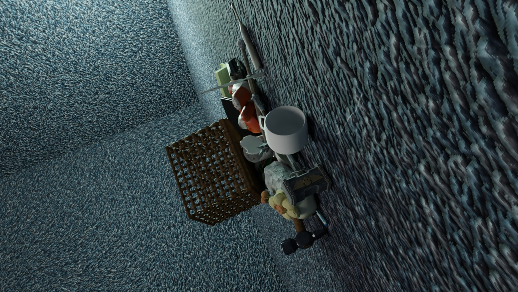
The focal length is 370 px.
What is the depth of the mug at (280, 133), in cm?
81.3
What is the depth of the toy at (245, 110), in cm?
113.1
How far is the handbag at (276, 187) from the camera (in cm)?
100.9
